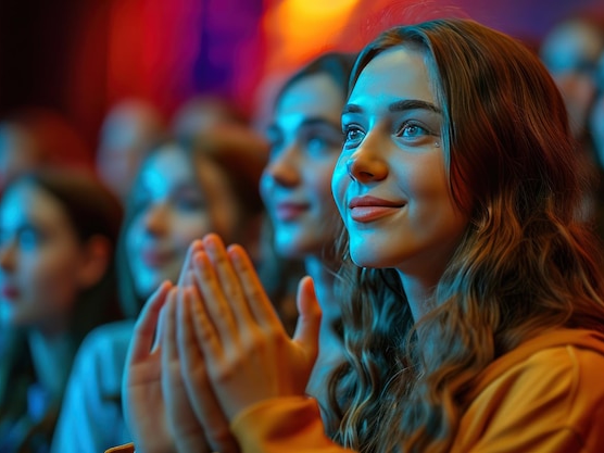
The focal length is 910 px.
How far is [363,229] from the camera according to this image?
4.29ft

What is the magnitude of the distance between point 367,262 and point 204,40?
5.09 meters

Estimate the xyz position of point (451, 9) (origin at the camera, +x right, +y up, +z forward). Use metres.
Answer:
(0.25, 0.36, 1.50)

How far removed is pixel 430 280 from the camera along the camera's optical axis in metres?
1.33

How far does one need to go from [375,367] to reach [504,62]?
51 cm

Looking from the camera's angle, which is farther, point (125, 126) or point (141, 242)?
point (125, 126)

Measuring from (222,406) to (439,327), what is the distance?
1.02 feet

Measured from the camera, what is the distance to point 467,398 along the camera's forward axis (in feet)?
3.80

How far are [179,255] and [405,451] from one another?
1.41 meters

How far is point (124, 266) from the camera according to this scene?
2.57 meters

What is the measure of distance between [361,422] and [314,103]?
3.02ft

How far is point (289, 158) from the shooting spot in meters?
2.08

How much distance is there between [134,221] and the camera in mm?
2542

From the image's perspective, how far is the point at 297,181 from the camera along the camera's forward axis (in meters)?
2.06

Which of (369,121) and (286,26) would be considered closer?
(369,121)

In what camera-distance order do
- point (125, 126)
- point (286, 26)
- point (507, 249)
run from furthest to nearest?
point (286, 26)
point (125, 126)
point (507, 249)

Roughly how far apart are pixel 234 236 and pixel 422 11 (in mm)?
1102

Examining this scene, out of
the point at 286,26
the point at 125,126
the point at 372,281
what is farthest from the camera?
the point at 286,26

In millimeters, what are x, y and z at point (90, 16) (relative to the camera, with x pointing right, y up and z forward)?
(-1417, 1406, 6119)

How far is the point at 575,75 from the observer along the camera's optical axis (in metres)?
2.80

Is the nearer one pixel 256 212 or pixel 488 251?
pixel 488 251

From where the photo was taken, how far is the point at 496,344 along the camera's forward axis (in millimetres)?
1207

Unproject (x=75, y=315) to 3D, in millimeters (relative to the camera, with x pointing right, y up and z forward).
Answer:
(-658, -259, 2650)
